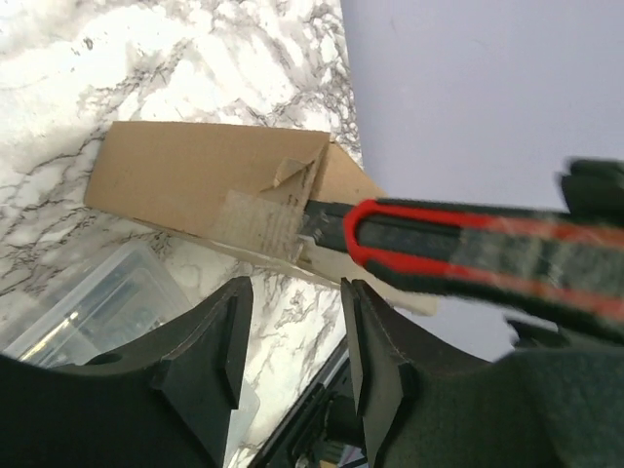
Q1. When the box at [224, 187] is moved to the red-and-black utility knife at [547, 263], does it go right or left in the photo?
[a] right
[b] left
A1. [a]

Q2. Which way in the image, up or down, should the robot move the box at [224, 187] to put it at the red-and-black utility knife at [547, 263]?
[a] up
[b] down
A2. [b]

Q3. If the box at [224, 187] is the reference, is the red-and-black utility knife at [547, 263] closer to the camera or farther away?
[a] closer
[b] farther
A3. [a]

